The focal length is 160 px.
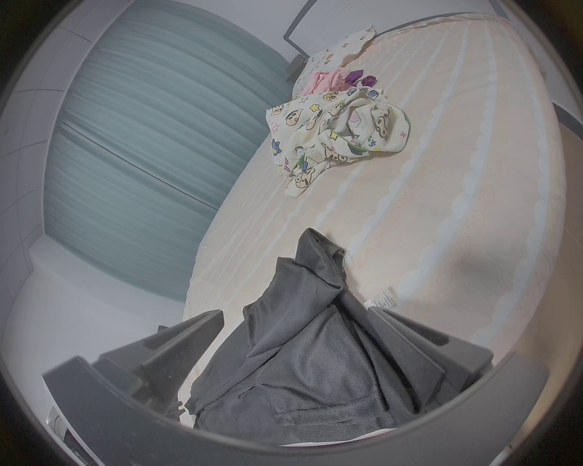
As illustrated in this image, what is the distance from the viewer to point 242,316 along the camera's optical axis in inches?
11.32

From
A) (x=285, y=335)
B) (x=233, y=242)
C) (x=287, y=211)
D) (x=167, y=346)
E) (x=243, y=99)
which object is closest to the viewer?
(x=167, y=346)

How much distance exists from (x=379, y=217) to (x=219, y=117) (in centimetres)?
166.7

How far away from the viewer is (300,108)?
314 mm

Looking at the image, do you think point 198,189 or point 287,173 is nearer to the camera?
point 287,173

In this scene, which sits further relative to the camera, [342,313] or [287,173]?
[287,173]

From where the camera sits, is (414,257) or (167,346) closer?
(167,346)

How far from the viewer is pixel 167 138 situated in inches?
42.92

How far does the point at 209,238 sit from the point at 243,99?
1.32 m

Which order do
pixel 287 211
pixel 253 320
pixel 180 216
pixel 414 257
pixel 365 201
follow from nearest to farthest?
pixel 414 257 → pixel 365 201 → pixel 253 320 → pixel 287 211 → pixel 180 216

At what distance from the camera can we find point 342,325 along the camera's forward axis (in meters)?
0.13

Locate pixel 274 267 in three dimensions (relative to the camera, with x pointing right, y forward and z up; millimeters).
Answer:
(-29, 277, -61)

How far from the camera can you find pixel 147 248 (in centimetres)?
150.2

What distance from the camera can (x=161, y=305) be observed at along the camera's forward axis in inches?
68.41

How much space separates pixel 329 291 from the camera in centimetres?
14.1

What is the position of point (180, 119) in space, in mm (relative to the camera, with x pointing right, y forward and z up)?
(-1017, 1057, 1044)

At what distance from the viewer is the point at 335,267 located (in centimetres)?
16.2

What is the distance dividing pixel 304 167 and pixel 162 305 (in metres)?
2.65

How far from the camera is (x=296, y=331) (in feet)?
0.51

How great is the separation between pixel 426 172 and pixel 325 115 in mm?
175

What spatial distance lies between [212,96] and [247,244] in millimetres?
1561

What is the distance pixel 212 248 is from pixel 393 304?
0.84 metres

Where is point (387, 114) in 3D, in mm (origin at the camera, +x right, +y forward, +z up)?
(124, 152, 151)
